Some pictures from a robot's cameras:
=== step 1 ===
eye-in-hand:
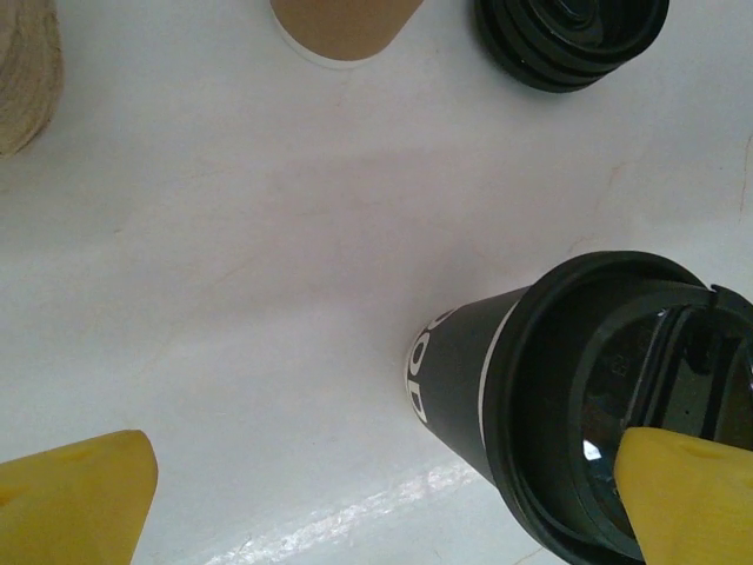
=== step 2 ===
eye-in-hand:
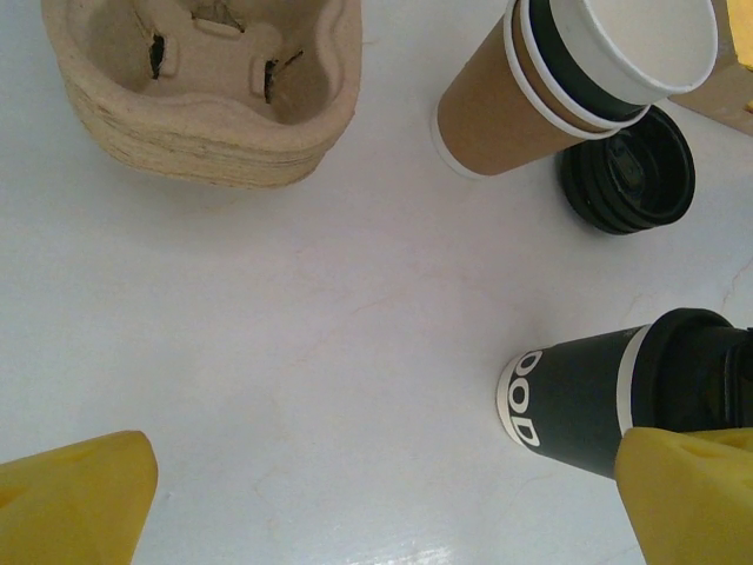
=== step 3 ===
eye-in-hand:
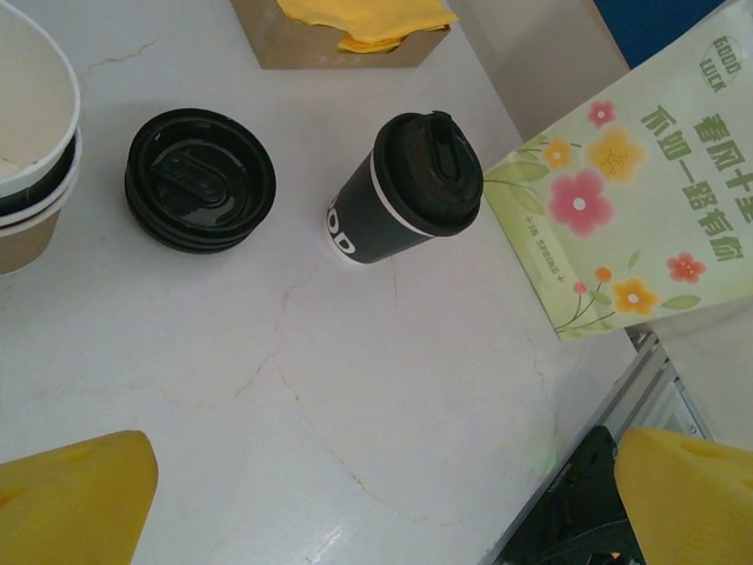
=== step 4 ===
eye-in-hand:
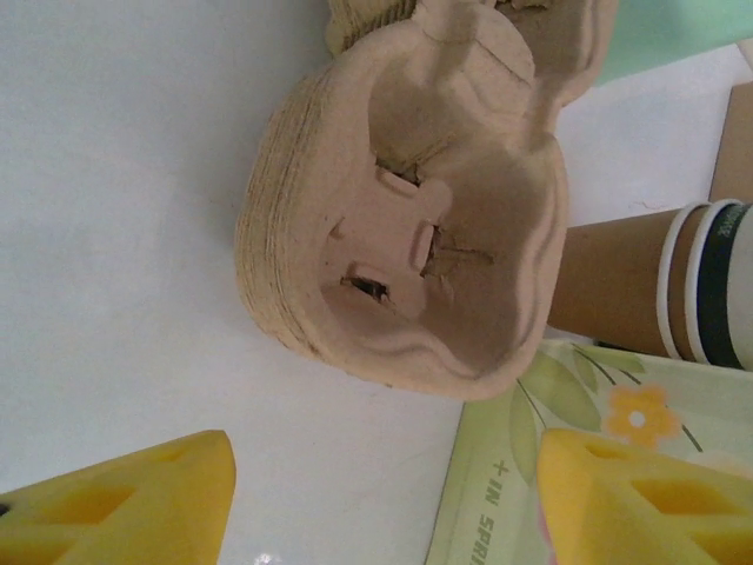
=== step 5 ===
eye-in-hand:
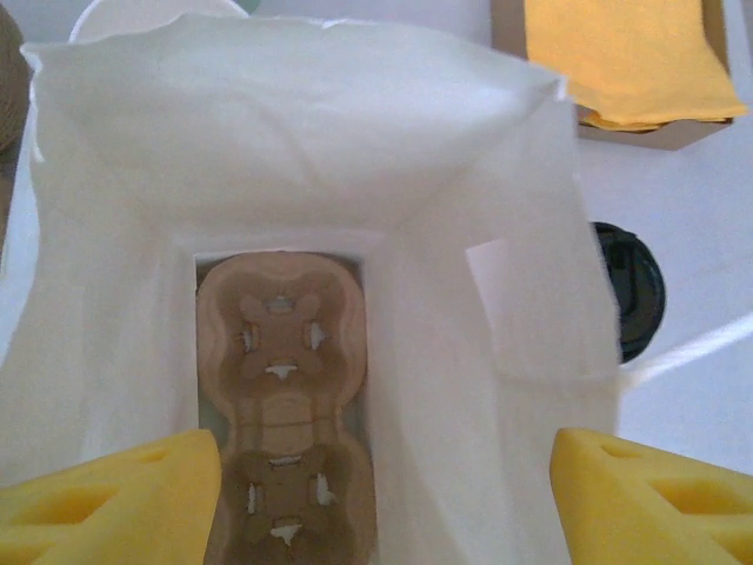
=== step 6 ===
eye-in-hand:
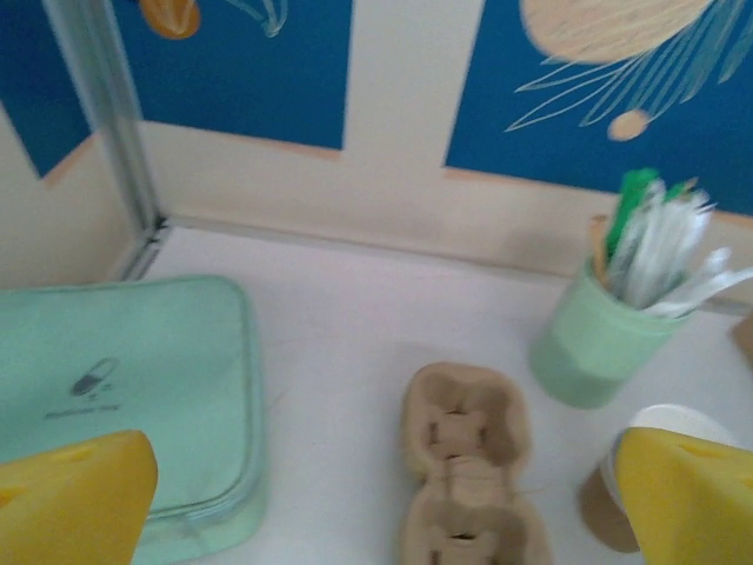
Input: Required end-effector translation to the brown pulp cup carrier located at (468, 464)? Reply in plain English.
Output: The fingertips will meet the brown pulp cup carrier located at (468, 464) after a gripper-frame move of 2.7 inches right, 8.4 inches down and 7.7 inches forward.
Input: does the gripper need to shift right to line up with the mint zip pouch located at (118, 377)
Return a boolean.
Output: False
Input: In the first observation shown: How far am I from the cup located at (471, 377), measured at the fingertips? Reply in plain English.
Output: From the fingertips, the distance to the cup located at (471, 377) comes to 2.1 inches.
